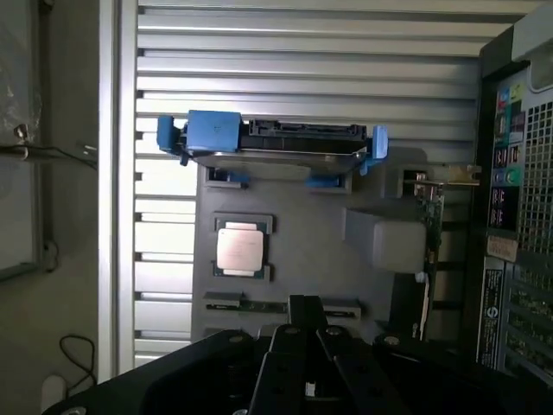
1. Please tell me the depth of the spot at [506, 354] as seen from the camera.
It's roughly 30.2 cm from the lens.
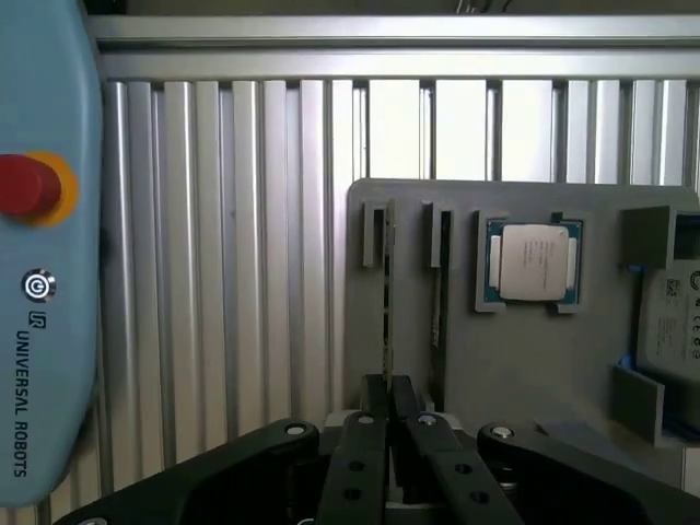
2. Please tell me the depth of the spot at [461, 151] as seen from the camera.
It's roughly 25.7 cm from the lens.
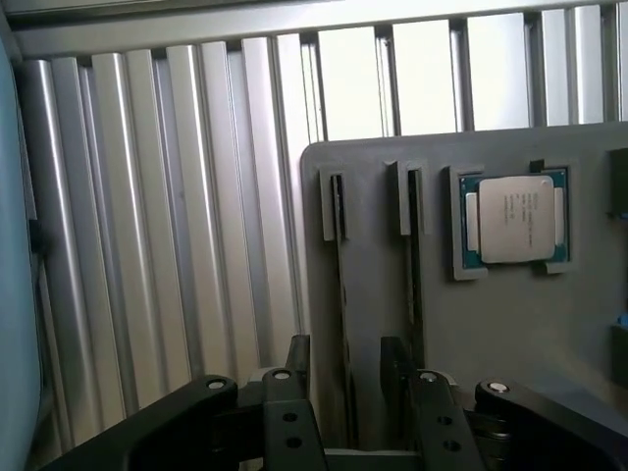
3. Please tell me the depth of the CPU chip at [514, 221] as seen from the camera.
It's roughly 18.9 cm from the lens.
